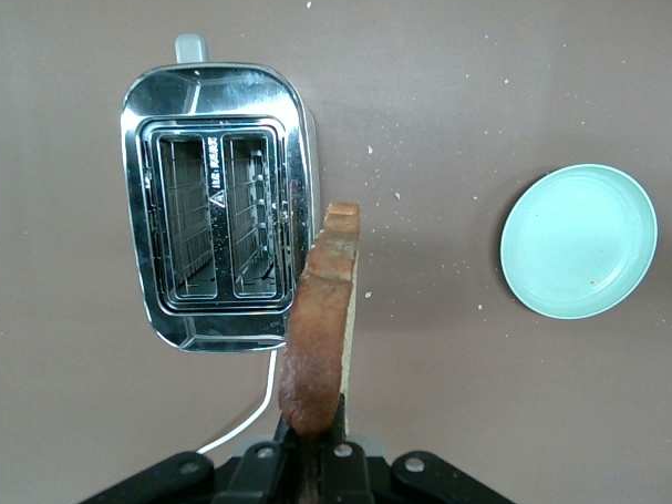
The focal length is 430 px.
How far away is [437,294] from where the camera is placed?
0.57m

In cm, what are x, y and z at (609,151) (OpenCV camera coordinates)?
(34.2, -12.6, 52.9)

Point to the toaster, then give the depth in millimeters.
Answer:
(217,206), 358 millimeters

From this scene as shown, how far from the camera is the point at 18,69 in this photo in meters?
0.50

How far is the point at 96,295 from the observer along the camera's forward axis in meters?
0.56

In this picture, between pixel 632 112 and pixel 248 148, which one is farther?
pixel 632 112

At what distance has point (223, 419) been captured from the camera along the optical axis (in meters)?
0.61

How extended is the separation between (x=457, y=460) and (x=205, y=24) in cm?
67.0

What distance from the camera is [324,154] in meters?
0.53

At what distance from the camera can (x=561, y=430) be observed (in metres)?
0.61

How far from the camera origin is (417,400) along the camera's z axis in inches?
23.71

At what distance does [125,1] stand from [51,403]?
0.53 metres

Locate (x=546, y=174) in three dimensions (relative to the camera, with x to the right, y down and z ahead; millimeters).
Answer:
(265, -98, 534)

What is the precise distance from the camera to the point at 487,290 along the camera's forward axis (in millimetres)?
567

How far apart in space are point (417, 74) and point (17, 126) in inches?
19.10

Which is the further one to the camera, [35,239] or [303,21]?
[35,239]

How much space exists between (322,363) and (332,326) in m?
0.01

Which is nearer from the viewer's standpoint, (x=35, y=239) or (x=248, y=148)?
(x=248, y=148)
